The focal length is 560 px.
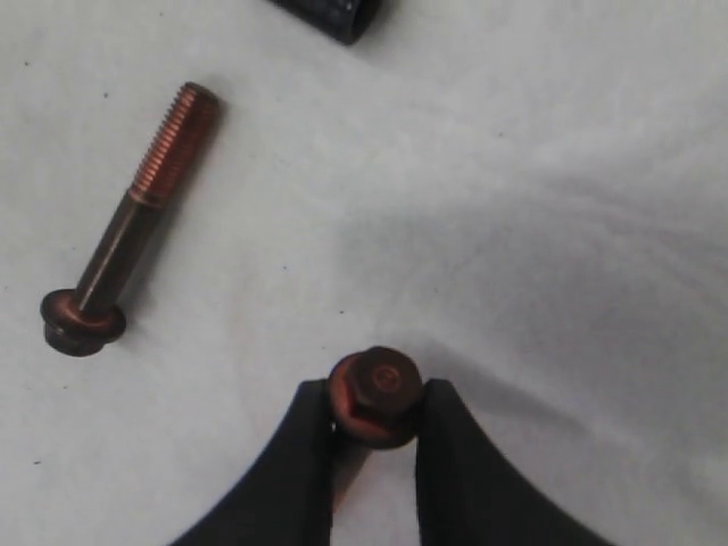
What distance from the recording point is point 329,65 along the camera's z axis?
122mm

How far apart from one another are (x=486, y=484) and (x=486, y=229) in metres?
0.059

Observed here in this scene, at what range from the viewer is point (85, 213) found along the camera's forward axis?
0.144 meters

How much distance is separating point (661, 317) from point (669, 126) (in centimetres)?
4.1

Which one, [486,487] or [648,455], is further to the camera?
[648,455]

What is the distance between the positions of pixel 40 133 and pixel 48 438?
90 mm

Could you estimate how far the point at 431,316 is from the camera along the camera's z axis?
13.3cm

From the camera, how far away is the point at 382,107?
12.2 cm

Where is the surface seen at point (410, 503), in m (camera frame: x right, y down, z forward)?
(0.007, 0.046, 0.102)

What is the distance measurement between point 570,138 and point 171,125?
0.086 m

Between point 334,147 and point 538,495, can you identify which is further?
point 334,147

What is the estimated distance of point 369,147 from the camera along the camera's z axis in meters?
0.125

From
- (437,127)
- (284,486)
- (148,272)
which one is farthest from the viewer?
(148,272)

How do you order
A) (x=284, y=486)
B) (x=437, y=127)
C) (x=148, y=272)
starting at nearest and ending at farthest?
(x=284, y=486) → (x=437, y=127) → (x=148, y=272)

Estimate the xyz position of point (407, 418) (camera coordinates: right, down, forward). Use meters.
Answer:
(0.007, 0.031, 0.102)

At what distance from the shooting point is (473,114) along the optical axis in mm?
119

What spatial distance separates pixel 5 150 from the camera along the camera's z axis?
14.3cm

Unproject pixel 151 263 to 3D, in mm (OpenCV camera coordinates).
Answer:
(-56, 4, 144)

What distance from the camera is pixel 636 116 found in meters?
0.113

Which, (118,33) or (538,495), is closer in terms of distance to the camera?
(538,495)

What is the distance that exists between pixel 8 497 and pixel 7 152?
11.0 cm

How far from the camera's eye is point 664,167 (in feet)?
0.376
